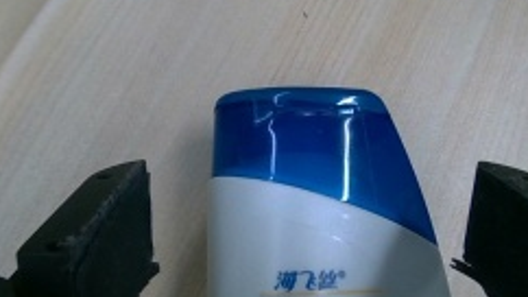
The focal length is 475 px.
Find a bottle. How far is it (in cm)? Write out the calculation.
Pixel: (330, 258)
Edge pixels: (208, 254), (439, 254)
Apparent size = 439 - 208 = 231 px
Real size ~ 5.1 cm
Depth = focal length * real size / apparent size = 475 * 5.1 / 231 = 10.5 cm
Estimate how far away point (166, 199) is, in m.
0.134
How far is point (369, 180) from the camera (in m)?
0.103
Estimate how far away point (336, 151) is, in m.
0.103
